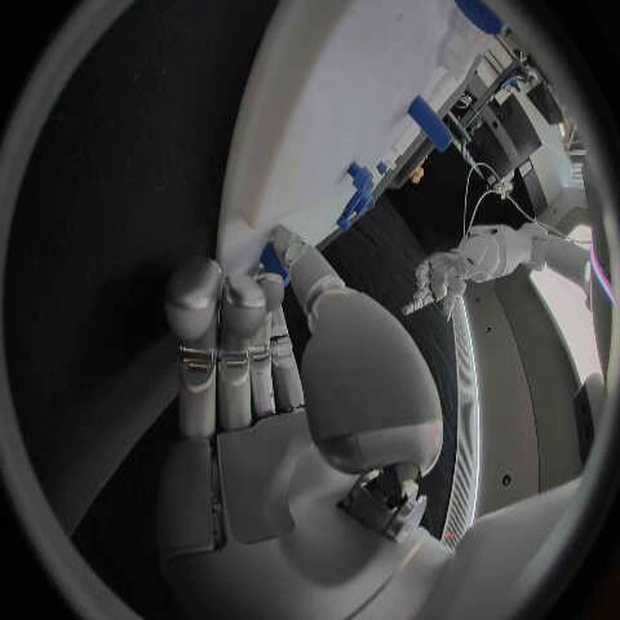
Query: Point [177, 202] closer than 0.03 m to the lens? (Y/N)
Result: N
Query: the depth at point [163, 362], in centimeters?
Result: 10.7 cm
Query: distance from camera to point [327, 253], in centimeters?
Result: 112.2 cm
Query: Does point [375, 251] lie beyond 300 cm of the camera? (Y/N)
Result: N
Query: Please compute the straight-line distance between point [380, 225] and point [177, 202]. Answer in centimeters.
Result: 193.8 cm
